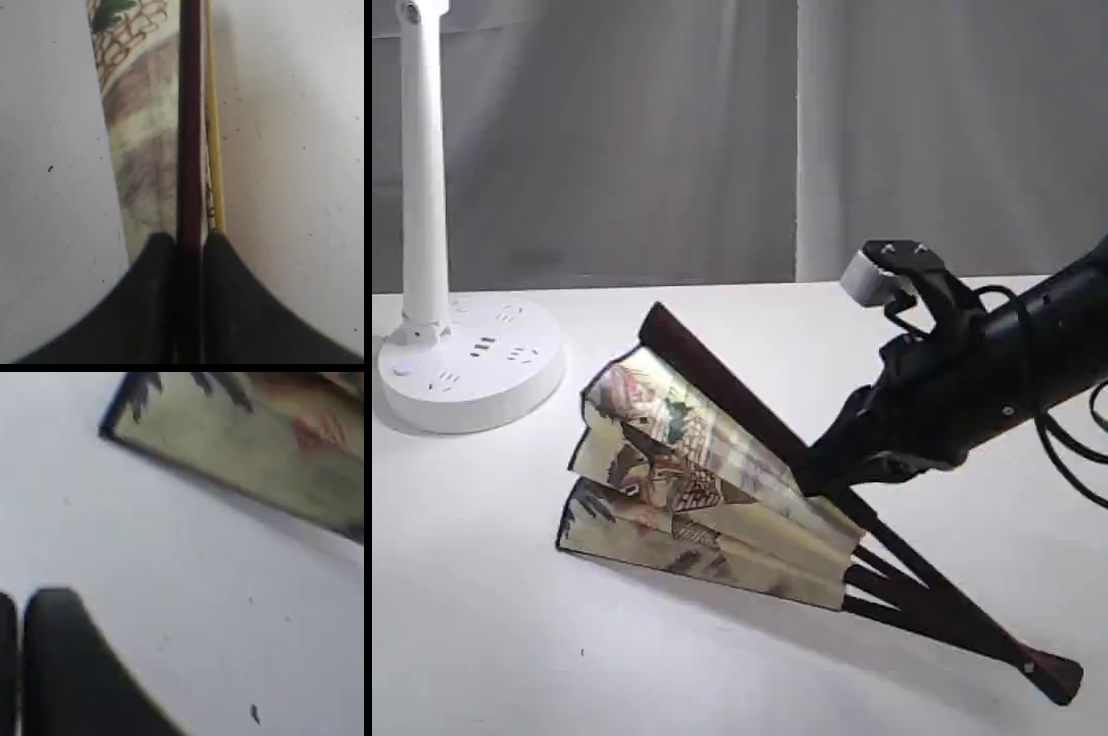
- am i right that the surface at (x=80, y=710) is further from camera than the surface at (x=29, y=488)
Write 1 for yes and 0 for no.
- 0
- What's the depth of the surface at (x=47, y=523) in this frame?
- approx. 29.7 centimetres
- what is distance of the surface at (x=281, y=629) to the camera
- approx. 31.6 centimetres
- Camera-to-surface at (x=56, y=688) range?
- approx. 9.3 centimetres
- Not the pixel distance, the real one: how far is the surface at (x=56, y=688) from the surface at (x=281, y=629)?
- approx. 22.6 centimetres
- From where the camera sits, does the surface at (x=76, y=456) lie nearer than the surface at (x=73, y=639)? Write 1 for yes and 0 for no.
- 0
